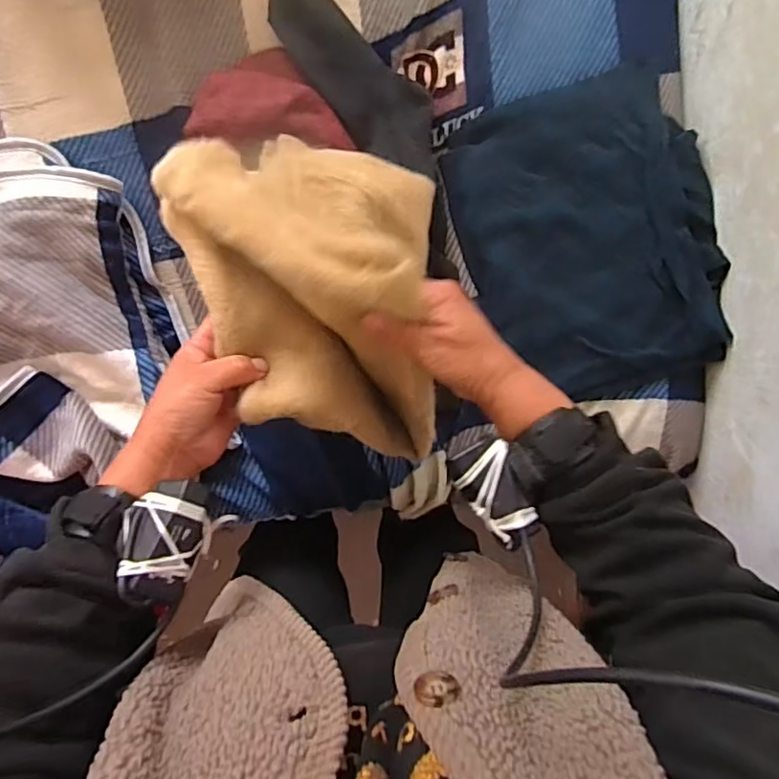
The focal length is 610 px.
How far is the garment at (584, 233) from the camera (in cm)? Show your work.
Opposite edges: (543, 91), (639, 389)
Real span ~ 34.2 cm
Span in the image = sqrt((639 - 543)**2 + (389 - 91)**2) = 313 px
Distance = focal length * real span / span in the image = 610 * 34.2 / 313 = 66.7 cm
